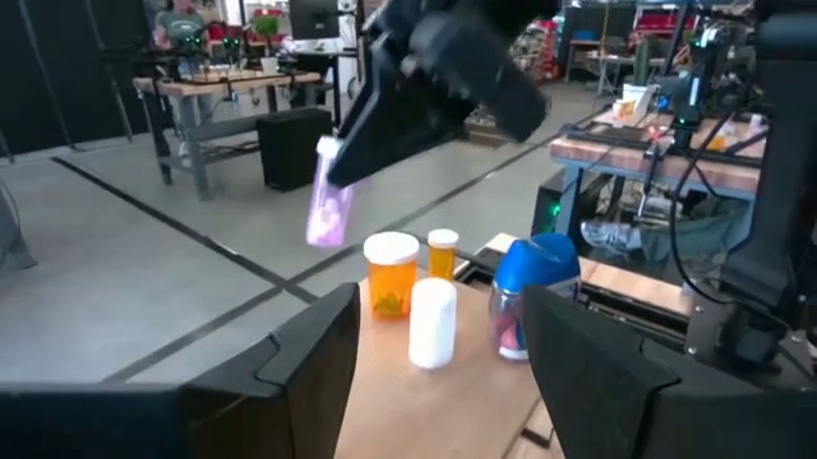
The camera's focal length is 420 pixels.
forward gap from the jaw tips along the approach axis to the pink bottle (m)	0.135
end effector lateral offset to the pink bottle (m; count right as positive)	-0.061
